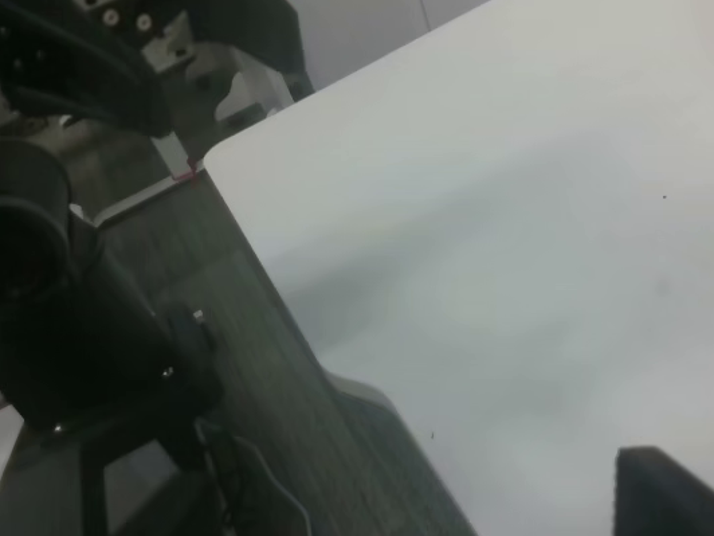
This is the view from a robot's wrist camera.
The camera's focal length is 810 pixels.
### How far from the camera would you say the point at [128, 163] is? Reply in plain English.
From the viewpoint of this photo, the point at [128, 163] is 298.4 centimeters away.

### Which has the larger depth value, the point at [556, 292] or the point at [650, 529]? Reply in plain English.
Out of the point at [556, 292] and the point at [650, 529], the one further from the camera is the point at [556, 292].

### Looking at this photo, what's the depth of the point at [215, 234]? Reply in plain English.
Along the camera's viewing axis, the point at [215, 234] is 238.8 centimeters out.

